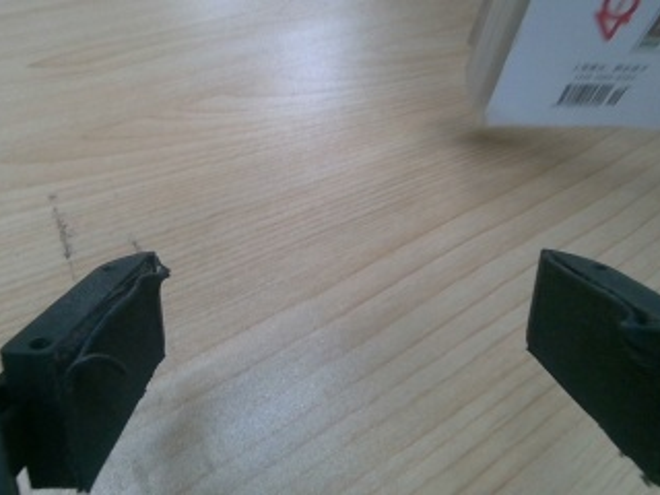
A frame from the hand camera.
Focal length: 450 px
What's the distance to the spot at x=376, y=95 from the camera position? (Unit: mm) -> Maybe 212 millimetres.
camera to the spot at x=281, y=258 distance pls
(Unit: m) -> Looks like 0.154 metres.
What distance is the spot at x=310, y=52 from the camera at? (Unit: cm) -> Close to 22.4 centimetres.
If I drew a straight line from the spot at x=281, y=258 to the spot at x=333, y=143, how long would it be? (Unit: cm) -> Straight line: 6.2 centimetres.
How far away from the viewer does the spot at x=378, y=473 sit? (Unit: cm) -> I'd estimate 12.1 centimetres.
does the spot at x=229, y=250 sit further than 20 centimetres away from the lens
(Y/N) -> N
